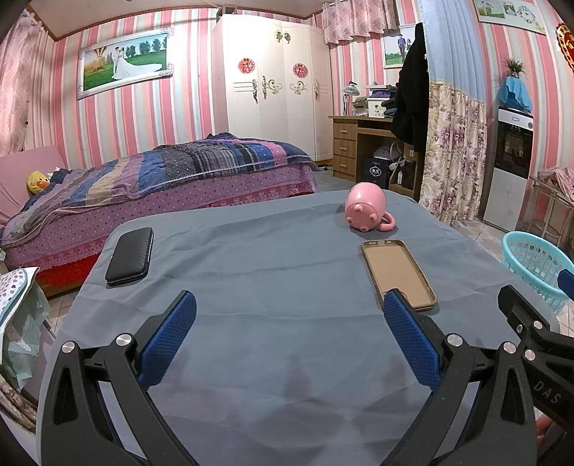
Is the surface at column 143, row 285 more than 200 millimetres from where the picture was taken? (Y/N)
Y
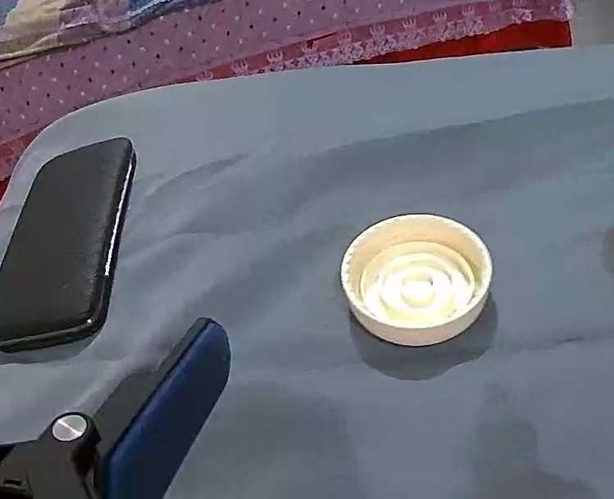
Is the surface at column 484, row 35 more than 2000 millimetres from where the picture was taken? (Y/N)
N
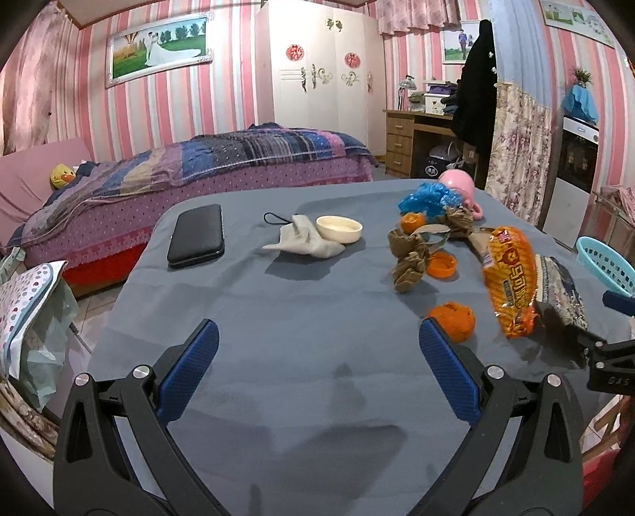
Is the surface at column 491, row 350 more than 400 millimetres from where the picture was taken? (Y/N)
N
